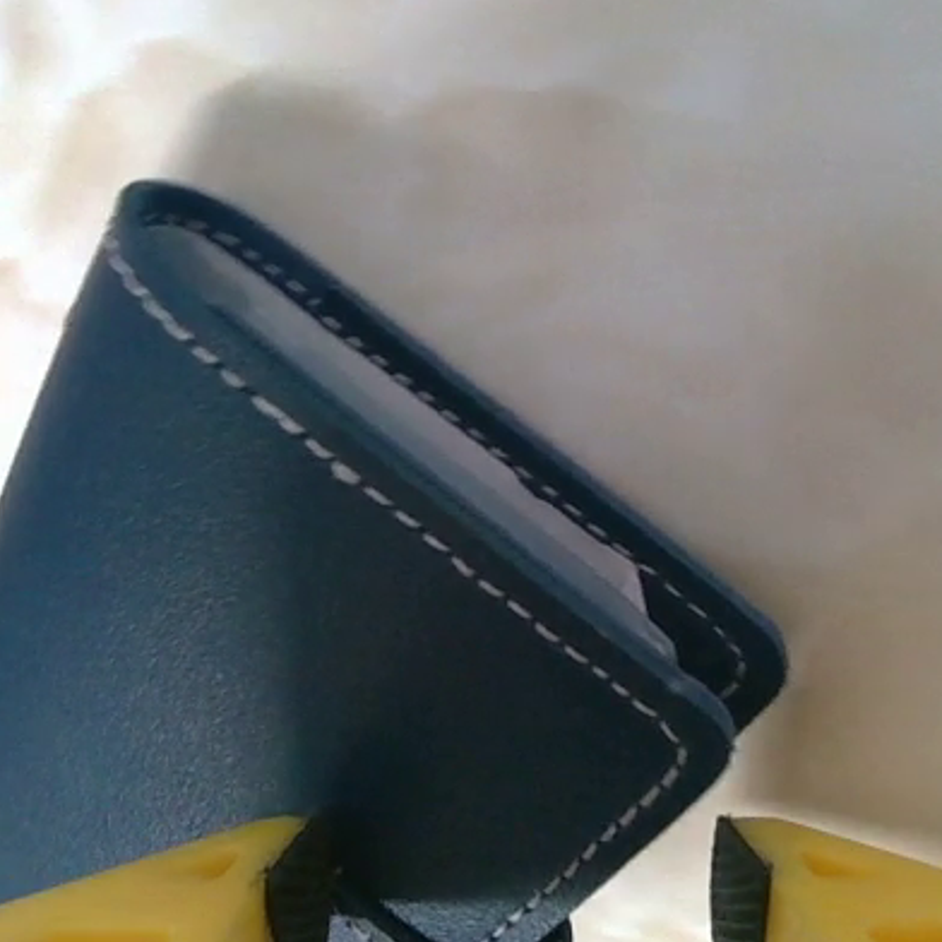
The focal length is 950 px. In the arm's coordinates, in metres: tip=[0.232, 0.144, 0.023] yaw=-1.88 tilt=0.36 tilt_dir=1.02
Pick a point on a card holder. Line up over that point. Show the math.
Card holder: at (260, 592)
Going straight down, the gripper lands at: (521, 862)
Offset right in the picture: about -0.024 m
Offset up in the picture: about 0.027 m
Picture right, in the arm's axes = (cos(yaw), sin(yaw)) = (cos(-1.88), sin(-1.88)) = (-0.304, -0.953)
Picture up, in the arm's axes = (-sin(yaw), cos(yaw)) = (0.953, -0.304)
Move = offset right * picture right + offset up * picture up = -0.024 * (-0.304, -0.953) + 0.027 * (0.953, -0.304) = (0.033, 0.015) m
Target = tip + move = (0.232, 0.144) + (0.033, 0.015) = (0.265, 0.159) m
Length of the move = sqrt(0.033^2 + 0.015^2) = 0.036 m
Lined up already (within 0.02 m)? 0.036 >= 0.02, so no
